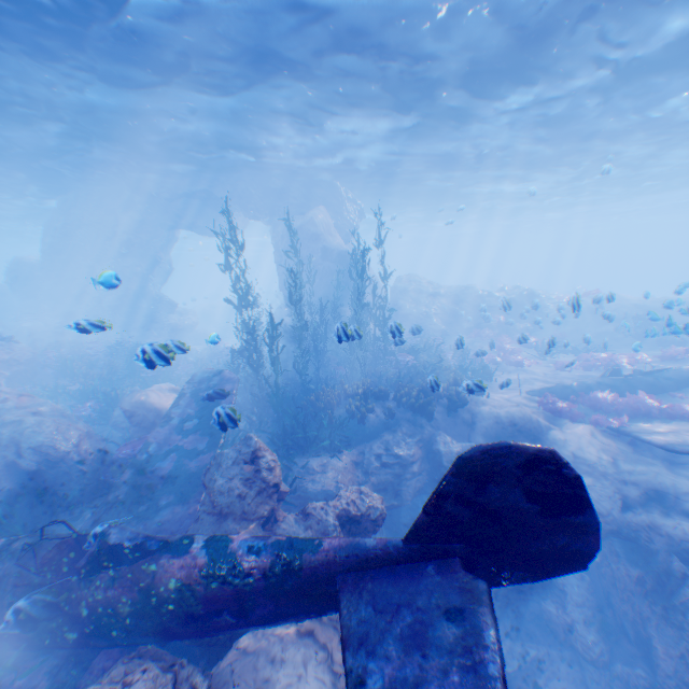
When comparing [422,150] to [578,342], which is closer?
[422,150]

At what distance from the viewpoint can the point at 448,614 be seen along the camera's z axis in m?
3.31

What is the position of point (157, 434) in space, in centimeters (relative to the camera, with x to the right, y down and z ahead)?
(-504, 242, 929)

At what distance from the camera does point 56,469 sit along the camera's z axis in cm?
932

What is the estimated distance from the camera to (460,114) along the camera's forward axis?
53.7ft

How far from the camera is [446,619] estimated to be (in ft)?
10.7

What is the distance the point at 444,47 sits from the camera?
452 inches

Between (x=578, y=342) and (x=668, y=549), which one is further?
(x=578, y=342)

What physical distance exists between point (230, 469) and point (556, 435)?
9916 millimetres

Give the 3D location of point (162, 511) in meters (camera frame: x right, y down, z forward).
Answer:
(-3.82, 3.51, 7.21)

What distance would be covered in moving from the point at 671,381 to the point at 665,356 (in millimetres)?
4325

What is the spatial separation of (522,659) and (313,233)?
22558mm

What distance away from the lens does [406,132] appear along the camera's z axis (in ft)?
59.6

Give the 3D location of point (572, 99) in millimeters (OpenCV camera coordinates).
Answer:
(10203, -10975, 15438)

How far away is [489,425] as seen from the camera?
1208 cm

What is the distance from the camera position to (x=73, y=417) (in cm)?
1160

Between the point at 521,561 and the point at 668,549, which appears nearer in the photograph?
the point at 521,561

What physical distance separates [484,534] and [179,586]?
150 inches

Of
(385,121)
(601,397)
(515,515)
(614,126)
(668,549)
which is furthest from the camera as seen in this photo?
(614,126)

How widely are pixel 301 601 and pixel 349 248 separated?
88.2ft

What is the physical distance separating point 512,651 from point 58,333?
30.9 m

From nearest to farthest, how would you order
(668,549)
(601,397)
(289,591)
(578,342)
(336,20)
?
1. (289,591)
2. (668,549)
3. (336,20)
4. (601,397)
5. (578,342)

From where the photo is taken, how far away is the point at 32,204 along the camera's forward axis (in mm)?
28781
